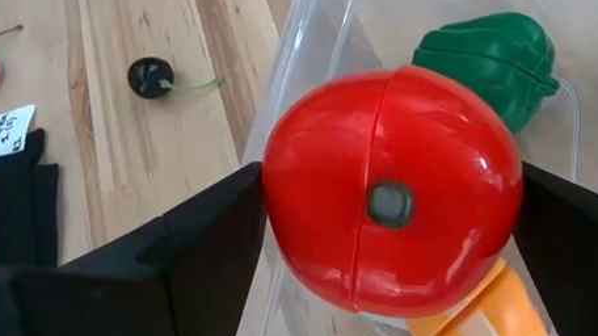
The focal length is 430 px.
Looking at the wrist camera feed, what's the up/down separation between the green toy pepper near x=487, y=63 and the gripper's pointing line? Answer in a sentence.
To bring the jaws onto the green toy pepper near x=487, y=63 vertically in the wrist view, the gripper should travel 0.015 m up.
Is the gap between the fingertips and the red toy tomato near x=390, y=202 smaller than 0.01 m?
No
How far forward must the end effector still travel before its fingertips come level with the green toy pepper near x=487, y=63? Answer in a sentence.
The remaining forward travel before the fingers are even with the green toy pepper near x=487, y=63 is 0.057 m.
